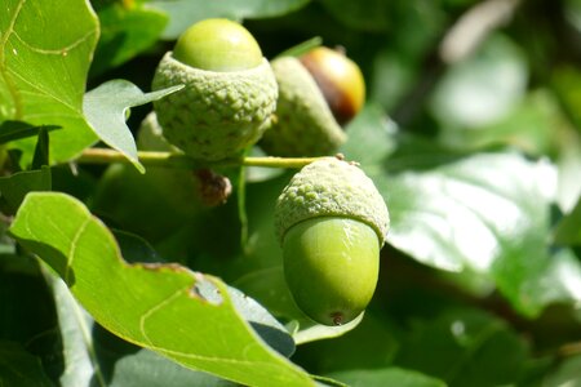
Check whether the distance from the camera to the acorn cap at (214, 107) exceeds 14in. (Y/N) N
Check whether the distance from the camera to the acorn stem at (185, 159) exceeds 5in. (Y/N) Y
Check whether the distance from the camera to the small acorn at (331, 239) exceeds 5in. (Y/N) Y
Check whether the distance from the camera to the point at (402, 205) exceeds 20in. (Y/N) N
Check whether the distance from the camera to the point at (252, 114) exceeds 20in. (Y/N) N
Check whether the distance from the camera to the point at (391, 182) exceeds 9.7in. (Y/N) Y
